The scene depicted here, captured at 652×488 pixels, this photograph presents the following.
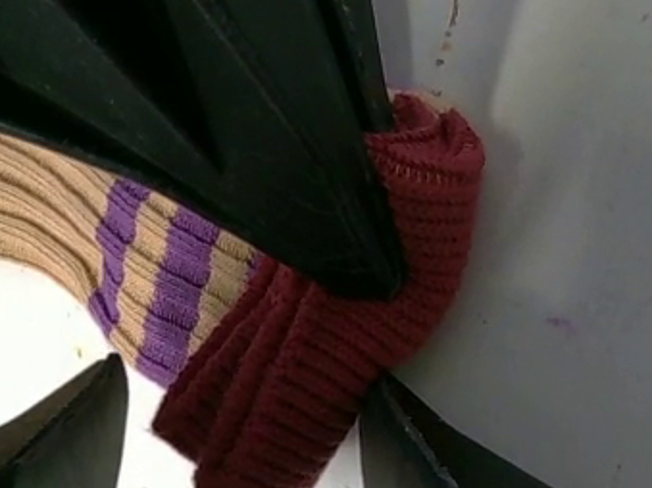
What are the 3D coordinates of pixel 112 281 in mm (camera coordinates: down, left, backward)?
(9, 52, -180)

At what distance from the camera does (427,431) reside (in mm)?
107

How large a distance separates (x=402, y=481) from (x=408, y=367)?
0.156 feet

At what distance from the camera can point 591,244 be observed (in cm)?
12.7

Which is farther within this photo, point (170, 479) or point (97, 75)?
point (170, 479)

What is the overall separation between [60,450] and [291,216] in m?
0.05

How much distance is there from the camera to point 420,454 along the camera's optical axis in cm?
9.7

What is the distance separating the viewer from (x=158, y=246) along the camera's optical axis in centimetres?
16.8

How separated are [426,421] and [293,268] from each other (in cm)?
3.7

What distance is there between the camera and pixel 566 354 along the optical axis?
0.428ft

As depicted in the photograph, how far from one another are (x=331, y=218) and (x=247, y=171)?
1.5 centimetres

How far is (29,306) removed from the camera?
0.22 meters

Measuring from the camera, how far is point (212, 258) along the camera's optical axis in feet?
0.53

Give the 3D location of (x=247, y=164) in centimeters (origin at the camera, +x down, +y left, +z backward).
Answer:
(-1.2, 1.2, -11.6)

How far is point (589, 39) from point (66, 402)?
0.10 metres

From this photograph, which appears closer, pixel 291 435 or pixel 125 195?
pixel 291 435

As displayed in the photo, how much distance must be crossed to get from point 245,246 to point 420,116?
0.05m

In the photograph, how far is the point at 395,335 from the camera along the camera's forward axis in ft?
0.45

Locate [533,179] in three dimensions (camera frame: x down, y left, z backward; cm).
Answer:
(-1.1, -3.5, -13.2)

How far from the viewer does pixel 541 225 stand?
0.431 ft

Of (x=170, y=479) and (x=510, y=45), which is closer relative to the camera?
(x=510, y=45)

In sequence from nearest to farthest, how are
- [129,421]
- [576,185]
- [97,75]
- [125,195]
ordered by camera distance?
[97,75] < [576,185] < [125,195] < [129,421]

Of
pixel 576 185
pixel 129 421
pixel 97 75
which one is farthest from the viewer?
pixel 129 421
